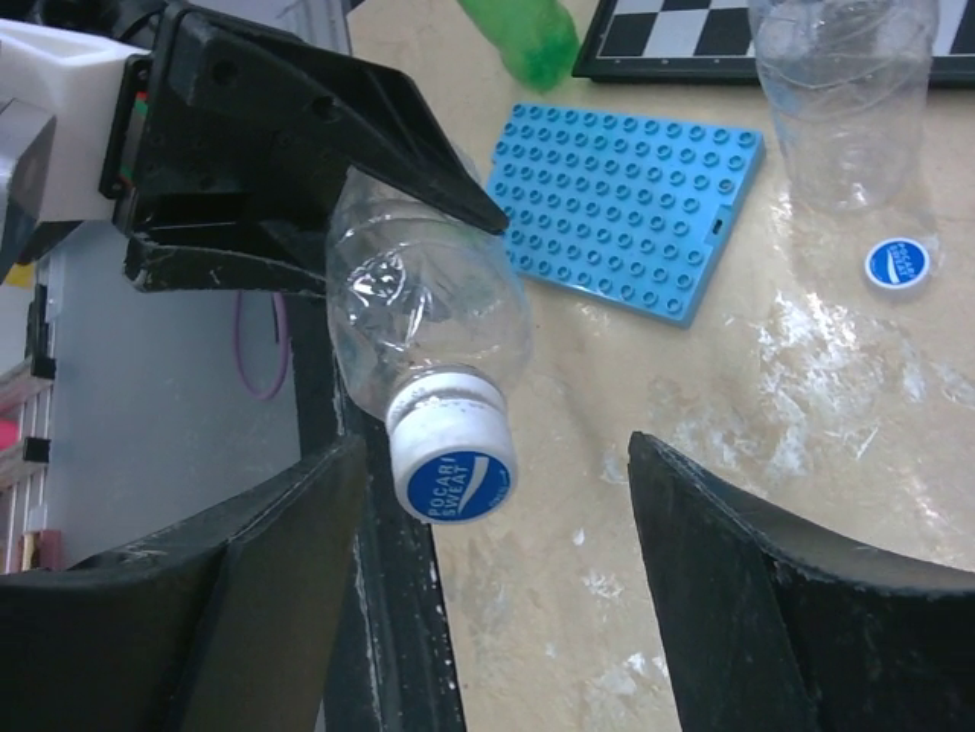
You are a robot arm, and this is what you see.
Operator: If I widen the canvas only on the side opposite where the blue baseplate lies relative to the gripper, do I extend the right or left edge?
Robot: left
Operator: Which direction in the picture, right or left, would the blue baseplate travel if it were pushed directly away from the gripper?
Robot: right
